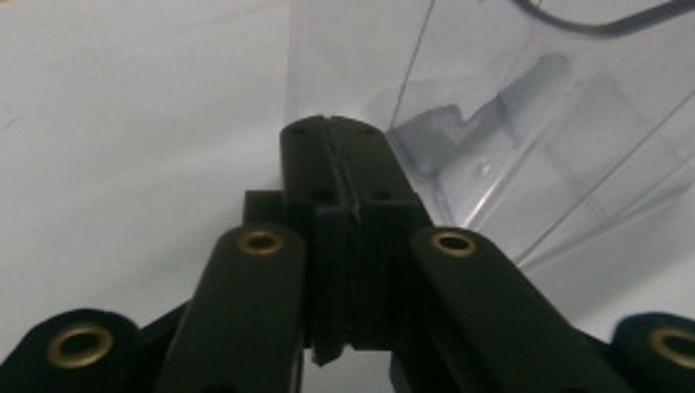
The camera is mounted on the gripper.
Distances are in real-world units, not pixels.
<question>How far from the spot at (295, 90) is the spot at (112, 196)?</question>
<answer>2.8 inches.</answer>
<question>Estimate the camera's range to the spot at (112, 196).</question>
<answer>6.0 inches.</answer>
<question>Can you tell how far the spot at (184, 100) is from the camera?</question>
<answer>6.9 inches.</answer>
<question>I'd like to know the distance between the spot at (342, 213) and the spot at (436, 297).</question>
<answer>0.9 inches.</answer>
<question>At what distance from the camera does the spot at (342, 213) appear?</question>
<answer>3.5 inches.</answer>
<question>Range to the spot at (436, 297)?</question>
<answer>2.9 inches.</answer>
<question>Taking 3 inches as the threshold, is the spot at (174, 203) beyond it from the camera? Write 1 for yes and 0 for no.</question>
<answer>1</answer>
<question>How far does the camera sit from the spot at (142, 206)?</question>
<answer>5.9 inches.</answer>
